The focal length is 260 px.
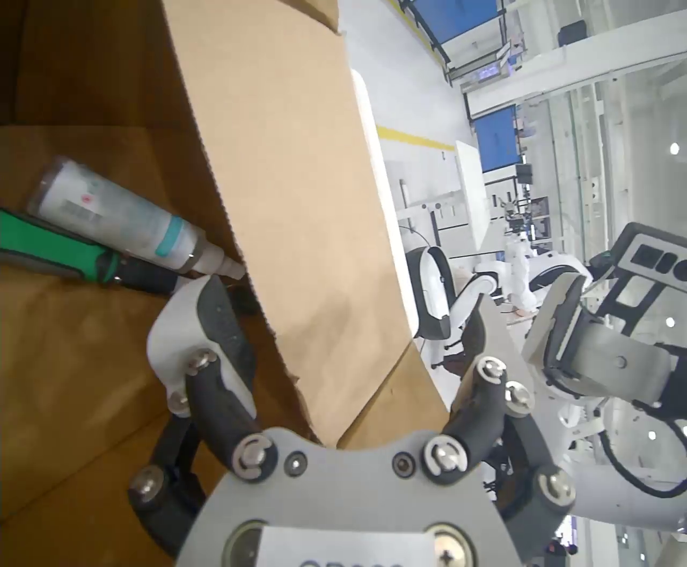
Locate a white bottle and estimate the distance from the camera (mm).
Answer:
(118,215), 150 mm

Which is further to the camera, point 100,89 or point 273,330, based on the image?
point 100,89

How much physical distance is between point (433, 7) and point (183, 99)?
4.541 meters

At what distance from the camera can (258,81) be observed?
0.354ft

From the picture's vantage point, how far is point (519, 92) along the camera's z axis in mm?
4898

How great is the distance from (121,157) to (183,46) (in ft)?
0.499

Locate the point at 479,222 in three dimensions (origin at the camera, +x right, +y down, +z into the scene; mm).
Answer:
(783, -373, 1540)

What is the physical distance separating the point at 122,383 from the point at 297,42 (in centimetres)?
25.0

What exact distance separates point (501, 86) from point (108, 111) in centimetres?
700.6

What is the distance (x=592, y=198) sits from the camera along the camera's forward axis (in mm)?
5533

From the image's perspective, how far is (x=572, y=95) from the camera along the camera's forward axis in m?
4.919

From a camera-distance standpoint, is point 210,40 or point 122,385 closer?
point 210,40

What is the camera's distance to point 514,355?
0.092 m

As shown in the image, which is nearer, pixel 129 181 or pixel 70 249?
pixel 70 249

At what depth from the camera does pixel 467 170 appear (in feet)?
4.680

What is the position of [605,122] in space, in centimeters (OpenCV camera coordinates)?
(547.1, -346.8, 491.2)

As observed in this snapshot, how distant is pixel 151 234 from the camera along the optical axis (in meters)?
0.166

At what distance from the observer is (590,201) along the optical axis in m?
5.593
